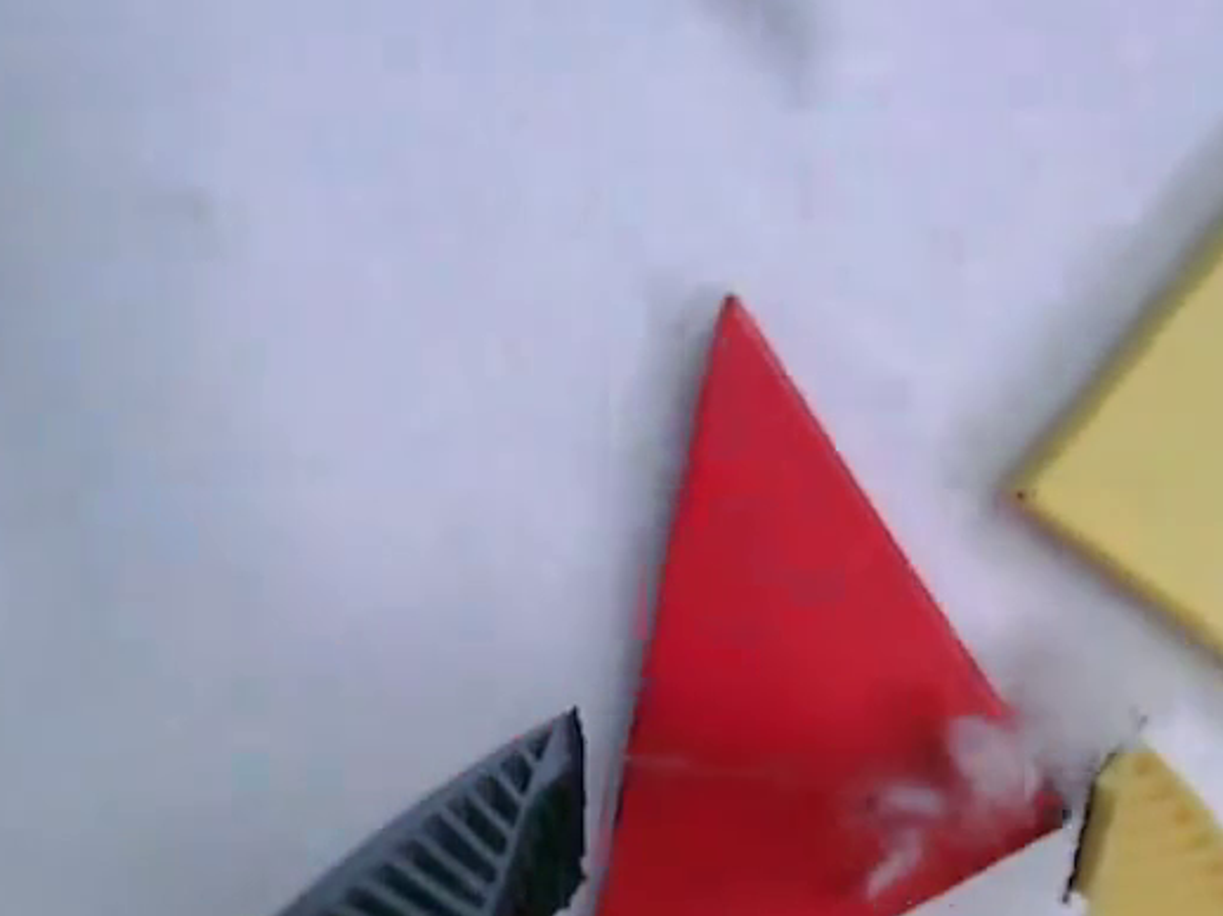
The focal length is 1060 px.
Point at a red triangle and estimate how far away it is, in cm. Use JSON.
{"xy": [801, 751], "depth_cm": 11.8}
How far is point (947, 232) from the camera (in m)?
0.113
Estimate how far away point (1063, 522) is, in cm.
10.6
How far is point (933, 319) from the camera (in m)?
0.114
